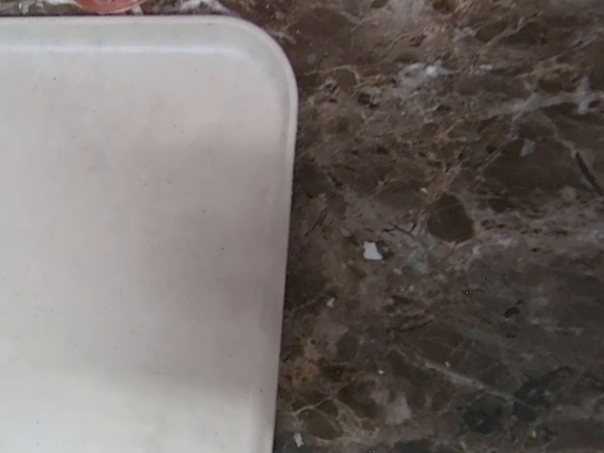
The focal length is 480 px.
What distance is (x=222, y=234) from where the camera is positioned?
19.5 cm

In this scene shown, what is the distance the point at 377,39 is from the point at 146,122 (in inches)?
3.95

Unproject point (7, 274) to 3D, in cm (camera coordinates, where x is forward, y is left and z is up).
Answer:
(18.6, 12.8, -1.9)

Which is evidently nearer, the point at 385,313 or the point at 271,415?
the point at 271,415

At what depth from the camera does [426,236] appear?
0.203 meters

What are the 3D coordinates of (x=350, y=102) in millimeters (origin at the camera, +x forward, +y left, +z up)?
(210, -17, 47)

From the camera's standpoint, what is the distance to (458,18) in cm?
21.7

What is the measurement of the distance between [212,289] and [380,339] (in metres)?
0.066

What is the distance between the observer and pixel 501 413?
19.5 cm

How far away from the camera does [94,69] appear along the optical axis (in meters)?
0.202

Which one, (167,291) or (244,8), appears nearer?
(167,291)

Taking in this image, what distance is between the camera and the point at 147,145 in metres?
0.198

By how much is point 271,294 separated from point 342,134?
68 mm

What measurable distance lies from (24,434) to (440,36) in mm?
227

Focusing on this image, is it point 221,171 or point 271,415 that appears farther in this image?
point 221,171

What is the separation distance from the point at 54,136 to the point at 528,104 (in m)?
0.192

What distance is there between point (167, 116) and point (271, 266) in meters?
0.075

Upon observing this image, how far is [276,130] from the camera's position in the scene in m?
0.201

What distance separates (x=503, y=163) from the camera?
0.686 feet

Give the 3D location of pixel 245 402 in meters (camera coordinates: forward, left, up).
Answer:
(0.186, 0.023, -0.063)

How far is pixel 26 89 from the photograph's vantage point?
198mm
